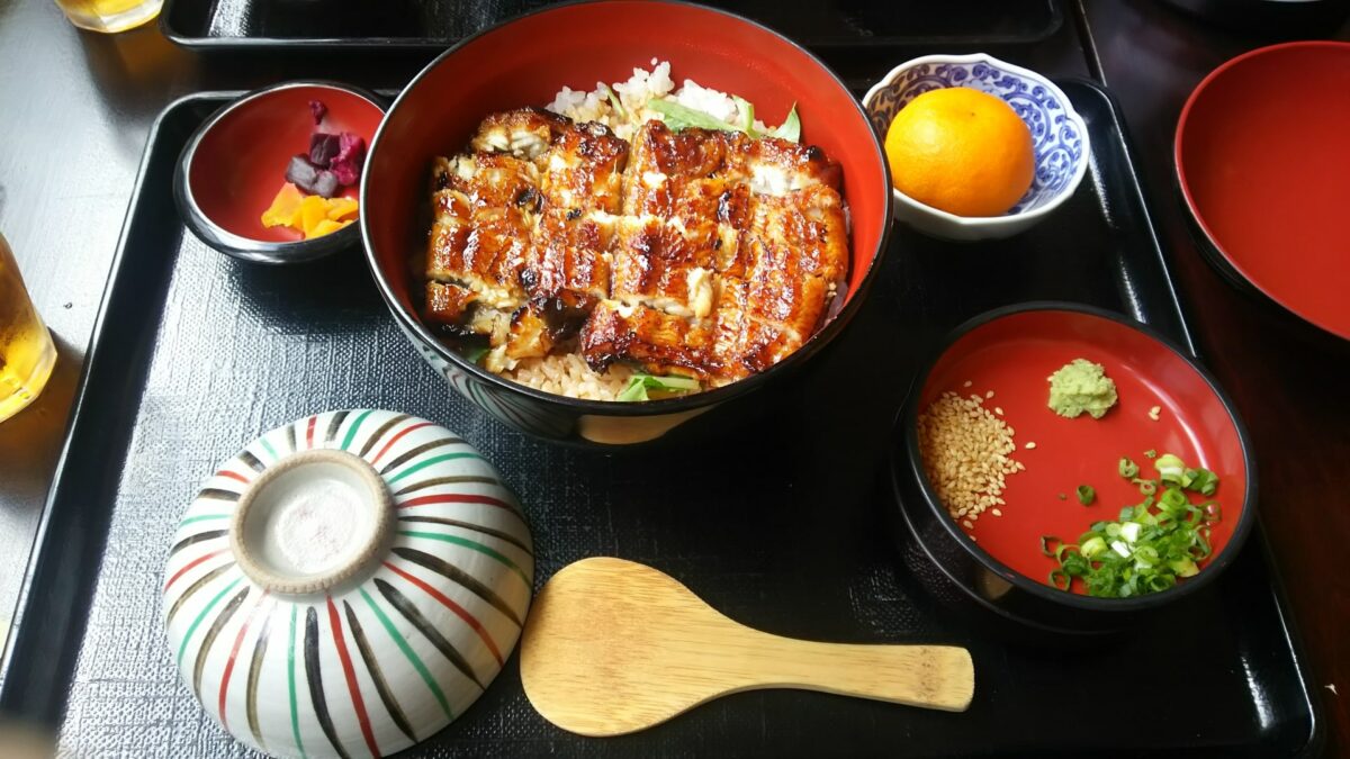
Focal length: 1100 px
Q1. Of the two, the surface at (1220, 26) and the red lacquer bowl located at (1078, 444), which is closest to the camera? Answer in a sentence.
A1. The nearer to the camera, of the surface at (1220, 26) and the red lacquer bowl located at (1078, 444), is the red lacquer bowl located at (1078, 444).

Q2. Of the two, the blue and white patterned bowl located at (1027, 105) and the wooden rice paddle, which is closest to the camera? Answer in a sentence.
A2. The nearer to the camera, of the blue and white patterned bowl located at (1027, 105) and the wooden rice paddle, is the wooden rice paddle.

Q3. Of the two, the ceramic bowl with stripes located at (347, 585) and the mandarin orange, which is closest to the camera? Answer in a sentence.
A3. The nearer to the camera, of the ceramic bowl with stripes located at (347, 585) and the mandarin orange, is the ceramic bowl with stripes.

Q4. Tell me the distance from the viewpoint to the surface at (591, 292). Tell me briefly.
A4. From the lens, the surface at (591, 292) is about 40.6cm away.

Q5. I want to know how far the red lacquer bowl located at (1078, 444) is from the mandarin orange located at (960, 152). Answer in a sentence.
A5. The distance from the red lacquer bowl located at (1078, 444) to the mandarin orange located at (960, 152) is 12.5cm.

